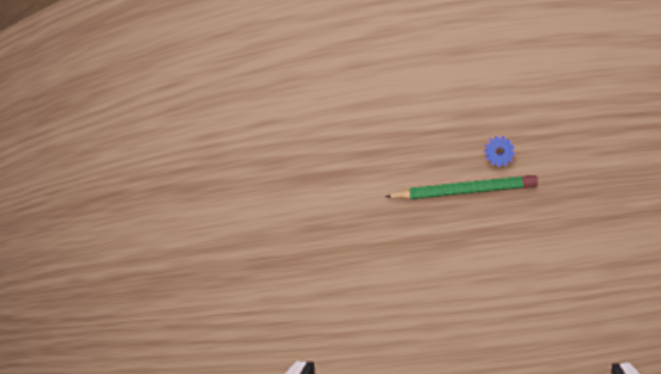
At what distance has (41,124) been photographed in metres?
0.480

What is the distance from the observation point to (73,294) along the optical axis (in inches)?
19.72

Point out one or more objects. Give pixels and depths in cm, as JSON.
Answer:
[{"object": "gear", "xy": [503, 155], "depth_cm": 37.5}, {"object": "pencil", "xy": [468, 187], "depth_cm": 38.6}]

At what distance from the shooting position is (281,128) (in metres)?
0.423

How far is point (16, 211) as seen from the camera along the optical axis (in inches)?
19.86

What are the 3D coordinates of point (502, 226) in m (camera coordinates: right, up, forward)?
(0.133, -0.030, 0.393)

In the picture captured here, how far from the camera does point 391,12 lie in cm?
39.0

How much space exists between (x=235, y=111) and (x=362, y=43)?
0.382 feet

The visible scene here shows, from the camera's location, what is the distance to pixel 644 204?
36.3cm

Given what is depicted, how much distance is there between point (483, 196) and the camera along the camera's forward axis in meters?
0.394

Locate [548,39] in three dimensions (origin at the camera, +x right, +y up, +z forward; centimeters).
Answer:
(15.9, 11.6, 36.5)

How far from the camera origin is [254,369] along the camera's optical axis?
0.464m
